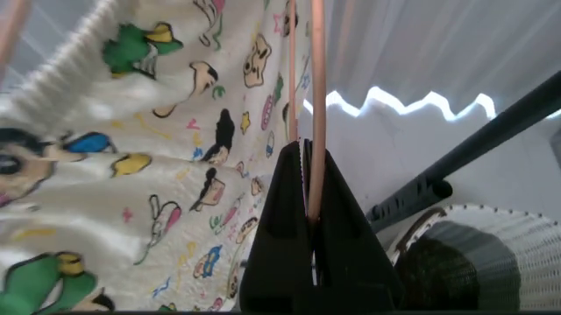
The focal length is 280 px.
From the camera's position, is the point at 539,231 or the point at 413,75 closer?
the point at 539,231

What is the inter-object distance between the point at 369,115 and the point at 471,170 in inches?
17.78

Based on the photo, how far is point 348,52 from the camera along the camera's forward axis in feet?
3.023

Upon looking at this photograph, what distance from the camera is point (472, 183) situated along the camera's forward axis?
1.101m

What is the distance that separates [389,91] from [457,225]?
59.5cm

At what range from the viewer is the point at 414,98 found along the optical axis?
1159 millimetres

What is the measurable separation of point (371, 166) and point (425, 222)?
0.569 m

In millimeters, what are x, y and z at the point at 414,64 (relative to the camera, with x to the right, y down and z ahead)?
(468, -319, 978)

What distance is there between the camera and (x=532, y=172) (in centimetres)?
111.5

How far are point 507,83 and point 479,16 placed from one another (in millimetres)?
395

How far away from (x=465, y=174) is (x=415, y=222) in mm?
718

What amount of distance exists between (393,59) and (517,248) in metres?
0.649

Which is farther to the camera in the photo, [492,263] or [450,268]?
[450,268]

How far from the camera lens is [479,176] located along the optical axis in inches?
44.37

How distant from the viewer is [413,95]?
1147mm

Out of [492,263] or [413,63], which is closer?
[492,263]

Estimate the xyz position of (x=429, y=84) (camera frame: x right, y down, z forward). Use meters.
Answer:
(0.575, -0.275, 1.076)

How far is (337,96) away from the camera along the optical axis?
1.149m

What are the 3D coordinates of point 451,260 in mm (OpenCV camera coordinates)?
(538, 323, 876)

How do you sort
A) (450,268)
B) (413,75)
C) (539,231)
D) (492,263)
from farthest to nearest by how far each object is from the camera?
1. (413,75)
2. (450,268)
3. (492,263)
4. (539,231)

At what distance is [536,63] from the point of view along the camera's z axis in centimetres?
92.7

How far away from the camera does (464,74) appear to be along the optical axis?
1.008 meters

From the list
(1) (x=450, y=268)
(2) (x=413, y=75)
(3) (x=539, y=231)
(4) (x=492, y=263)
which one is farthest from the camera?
(2) (x=413, y=75)
